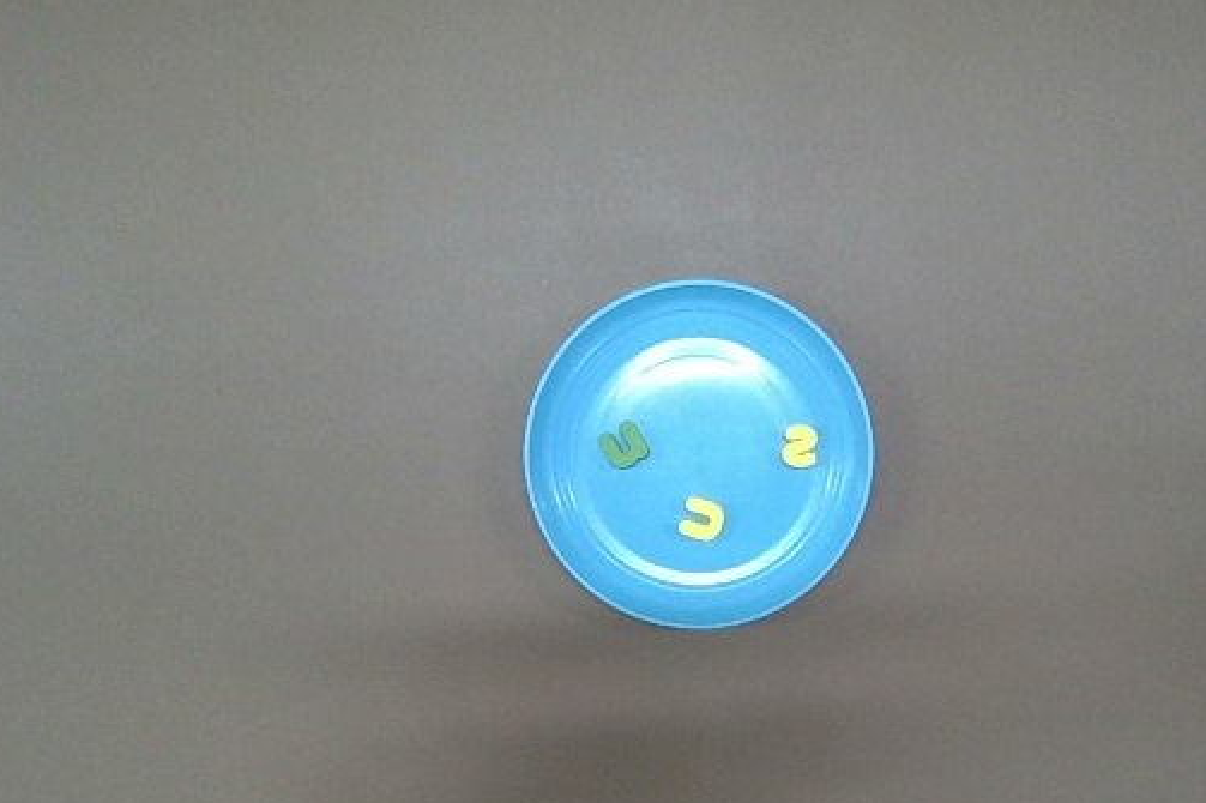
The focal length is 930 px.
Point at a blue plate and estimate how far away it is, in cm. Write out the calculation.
Position in the image: (698, 432)
Edge pixels: (526, 454), (873, 454)
Size in pixels = 873 − 526 = 347 px
Physical size ≈ 19.8 cm
Distance = focal length × physical size ÷ size in pixels = 930 × 19.8 ÷ 347 = 53.1 cm
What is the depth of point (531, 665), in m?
0.565
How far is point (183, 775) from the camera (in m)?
0.571
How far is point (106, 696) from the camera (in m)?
0.562
